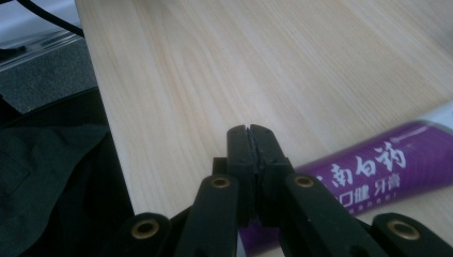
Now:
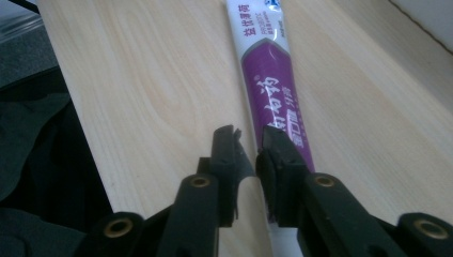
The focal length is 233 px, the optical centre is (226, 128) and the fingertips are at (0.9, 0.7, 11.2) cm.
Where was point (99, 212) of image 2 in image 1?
out of view
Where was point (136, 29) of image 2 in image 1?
[193, 70]
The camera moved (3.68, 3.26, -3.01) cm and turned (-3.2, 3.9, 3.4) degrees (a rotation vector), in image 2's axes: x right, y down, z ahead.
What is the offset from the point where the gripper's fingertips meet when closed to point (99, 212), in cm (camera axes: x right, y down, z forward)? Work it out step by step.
Match in image 1: out of view, so can't triangulate
Depth by eye ≈ 21.9 cm
Right of the camera = (x - centre x) · depth / focal length = (99 - 226) · 21.9 / 233 = -11.9 cm
Down from the camera = (y - centre y) · depth / focal length = (212 - 128) · 21.9 / 233 = 7.9 cm
From the fingertips = (right, down, depth) - fingertips = (-11.9, 7.9, 21.9) - (0.9, 0.7, 11.2) = (-12.8, 7.2, 10.7) cm
If I closed now, would that point be between the fingertips? no
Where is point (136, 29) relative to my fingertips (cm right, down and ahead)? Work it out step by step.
Match in image 1: (193, 70)
Lens distortion: small
With the camera's turn undone = (193, 70) rotated by (3.2, -3.9, -3.4) degrees = (172, 58)
Shift in x = 172 - 136 = 36 px
Pixels from centre = 172 - 226 = -54 px
Depth = (focal length · move right - pixels from centre · move ahead) / shift = (233 · 3.68 - (-54) · (-3.01)) / 36 = (857.44 - 162.54) / 36 = 694.9 / 36 = 19.3 cm
Right of the camera = (x - centre x) · depth / focal length = (136 - 226) · 19.3 / 233 = -7.5 cm
Down from the camera = (y - centre y) · depth / focal length = (29 - 128) · 19.3 / 233 = -8.2 cm
From the fingertips = (right, down, depth) - fingertips = (-7.5, -8.2, 19.3) - (0.9, 0.7, 11.2) = (-8.4, -8.9, 8.1) cm
If I closed now, would that point be between the fingertips? no
